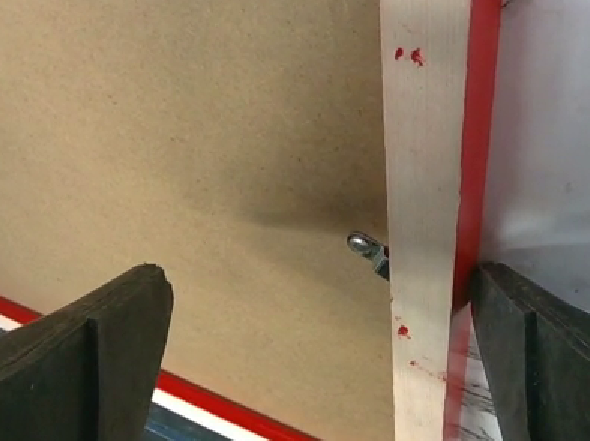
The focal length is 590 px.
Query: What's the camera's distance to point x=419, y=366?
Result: 0.157 m, roughly.
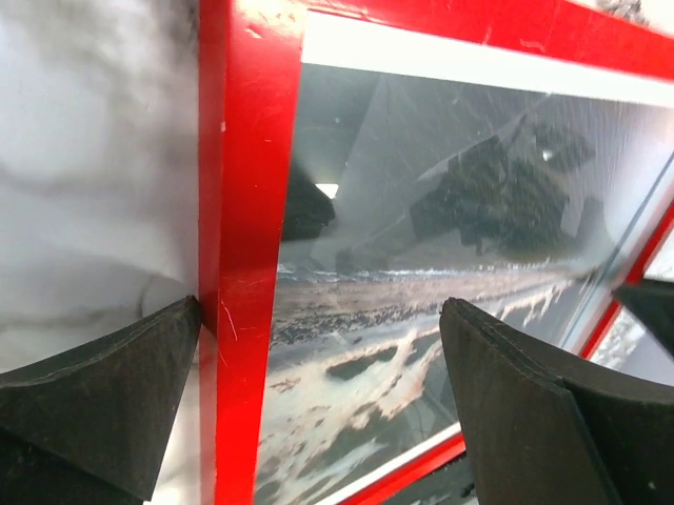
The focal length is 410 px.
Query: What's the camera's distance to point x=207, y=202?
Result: 0.123 m, roughly.
